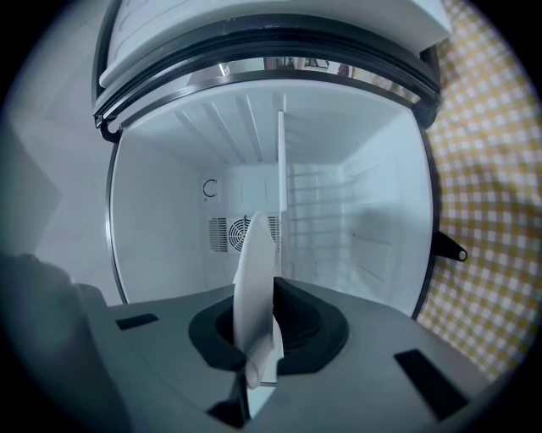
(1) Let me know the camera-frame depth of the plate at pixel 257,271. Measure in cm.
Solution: Around 8.4 cm
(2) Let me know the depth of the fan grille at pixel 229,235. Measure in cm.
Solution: Around 30.2 cm
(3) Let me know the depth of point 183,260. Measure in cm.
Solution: Around 24.8 cm
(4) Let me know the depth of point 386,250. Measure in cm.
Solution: Around 15.9 cm
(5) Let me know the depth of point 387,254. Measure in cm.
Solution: Around 15.6 cm
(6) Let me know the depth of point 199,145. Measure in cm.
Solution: Around 18.5 cm
